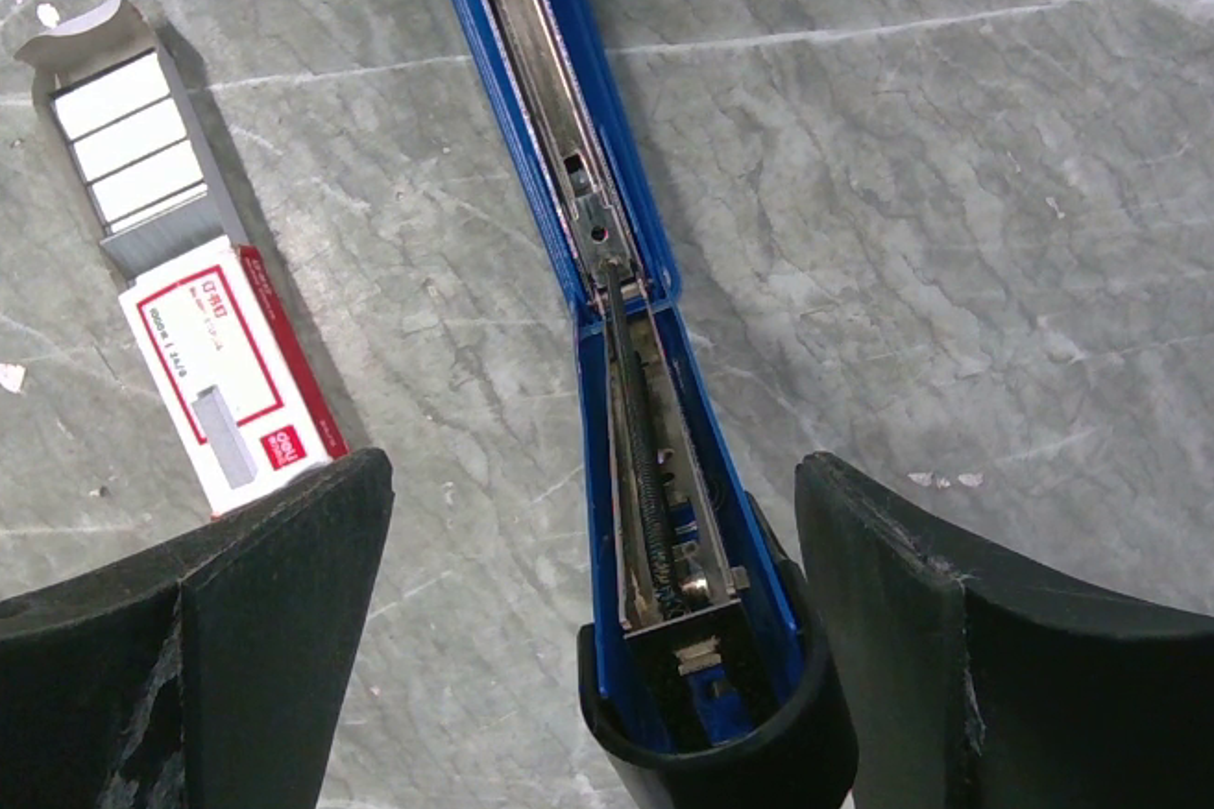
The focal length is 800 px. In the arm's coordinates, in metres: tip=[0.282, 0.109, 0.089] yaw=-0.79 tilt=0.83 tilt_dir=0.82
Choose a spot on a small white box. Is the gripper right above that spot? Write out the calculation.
Small white box: at (202, 305)
Going straight down, the gripper lands at: (617, 424)
Gap right in the image ≈ -0.113 m
Gap up in the image ≈ 0.034 m
Image right, in the arm's axes = (cos(yaw), sin(yaw)) = (cos(-0.79), sin(-0.79)) = (0.704, -0.710)
Image up, in the arm's axes = (-sin(yaw), cos(yaw)) = (0.710, 0.704)
Move = gap right × image right + gap up × image up = -0.113 × (0.704, -0.710) + 0.034 × (0.710, 0.704) = (-0.055, 0.104) m
New position = tip + move = (0.282, 0.109) + (-0.055, 0.104) = (0.227, 0.213) m
Distance to move = √((-0.055)² + 0.104²) = 0.118 m
Lined up (within 0.02 m)? 0.118 ≥ 0.02, so no
